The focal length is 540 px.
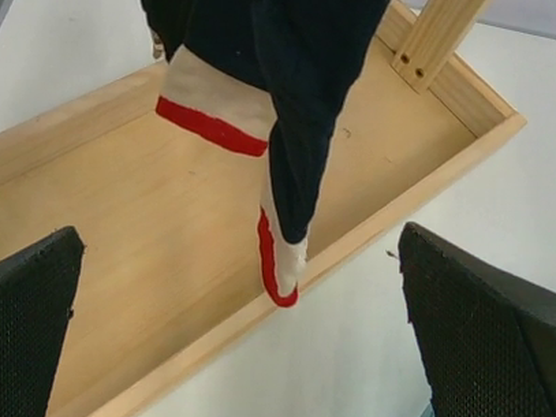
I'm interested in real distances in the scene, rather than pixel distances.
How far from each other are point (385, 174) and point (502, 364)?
1.444ft

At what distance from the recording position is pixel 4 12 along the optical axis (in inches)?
20.86

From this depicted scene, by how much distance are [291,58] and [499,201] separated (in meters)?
0.433

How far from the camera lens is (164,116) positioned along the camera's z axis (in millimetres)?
325

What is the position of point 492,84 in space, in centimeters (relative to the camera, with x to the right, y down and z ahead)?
(24.4, -14.3, 61.8)

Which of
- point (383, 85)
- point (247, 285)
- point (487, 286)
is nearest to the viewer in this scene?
point (487, 286)

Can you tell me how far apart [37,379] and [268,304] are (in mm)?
286

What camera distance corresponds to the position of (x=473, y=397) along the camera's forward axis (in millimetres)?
106

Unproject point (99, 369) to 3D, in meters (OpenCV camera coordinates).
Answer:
(-0.133, 0.119, 0.397)

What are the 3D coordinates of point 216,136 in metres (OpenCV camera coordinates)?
(-0.038, -0.045, 0.325)

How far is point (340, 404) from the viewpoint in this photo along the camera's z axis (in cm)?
43.2

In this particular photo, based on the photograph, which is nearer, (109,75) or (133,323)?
(133,323)

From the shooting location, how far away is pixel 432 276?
12.6 cm

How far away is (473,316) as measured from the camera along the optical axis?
104mm

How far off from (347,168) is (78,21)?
1.038ft

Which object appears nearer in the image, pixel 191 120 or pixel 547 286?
pixel 191 120

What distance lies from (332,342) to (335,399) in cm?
4.4

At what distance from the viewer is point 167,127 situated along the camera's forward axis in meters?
0.496

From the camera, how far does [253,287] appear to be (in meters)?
0.449

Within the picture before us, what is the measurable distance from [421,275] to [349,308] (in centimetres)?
34.2

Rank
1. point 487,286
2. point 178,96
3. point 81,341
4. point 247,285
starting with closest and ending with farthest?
point 487,286
point 178,96
point 81,341
point 247,285

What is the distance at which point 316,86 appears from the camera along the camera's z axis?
0.172 m
